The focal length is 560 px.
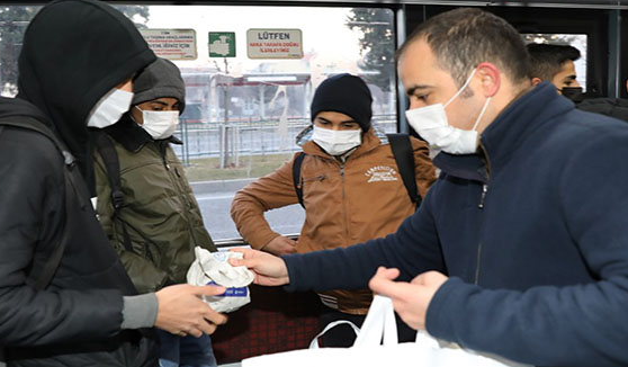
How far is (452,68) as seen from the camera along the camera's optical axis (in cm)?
135

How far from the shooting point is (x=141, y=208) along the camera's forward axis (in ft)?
6.61

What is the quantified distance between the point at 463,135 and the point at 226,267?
834 millimetres

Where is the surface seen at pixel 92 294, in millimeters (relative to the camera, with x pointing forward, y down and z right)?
(1230, 248, -495)

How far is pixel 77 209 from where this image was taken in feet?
4.19

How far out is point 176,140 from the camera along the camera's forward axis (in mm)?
2316

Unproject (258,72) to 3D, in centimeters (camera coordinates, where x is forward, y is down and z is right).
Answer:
(302, -60, -30)

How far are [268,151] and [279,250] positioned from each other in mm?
675

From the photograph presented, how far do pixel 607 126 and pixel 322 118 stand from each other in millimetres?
1651

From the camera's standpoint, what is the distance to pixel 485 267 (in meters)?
1.25

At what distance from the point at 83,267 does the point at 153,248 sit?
73cm

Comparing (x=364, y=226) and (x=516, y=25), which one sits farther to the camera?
(x=516, y=25)

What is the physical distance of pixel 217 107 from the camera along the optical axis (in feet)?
9.88

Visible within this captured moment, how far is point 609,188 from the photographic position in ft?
3.21

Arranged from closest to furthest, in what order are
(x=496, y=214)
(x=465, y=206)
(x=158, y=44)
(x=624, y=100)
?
(x=496, y=214) < (x=465, y=206) < (x=624, y=100) < (x=158, y=44)

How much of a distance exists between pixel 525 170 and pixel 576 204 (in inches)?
6.3

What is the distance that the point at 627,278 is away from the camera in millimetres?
933

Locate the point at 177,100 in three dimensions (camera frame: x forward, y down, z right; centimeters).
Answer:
(229, -34, -57)

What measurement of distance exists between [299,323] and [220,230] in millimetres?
685

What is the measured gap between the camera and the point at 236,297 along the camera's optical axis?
1.87m

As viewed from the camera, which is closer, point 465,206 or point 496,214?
point 496,214

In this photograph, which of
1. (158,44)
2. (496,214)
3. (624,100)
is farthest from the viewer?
(158,44)

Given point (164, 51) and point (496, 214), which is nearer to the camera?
point (496, 214)
